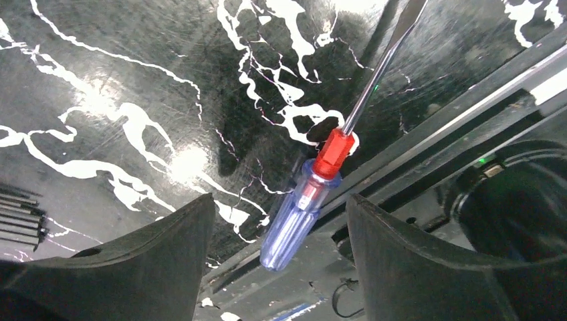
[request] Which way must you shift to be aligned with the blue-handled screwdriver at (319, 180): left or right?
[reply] My answer: right.
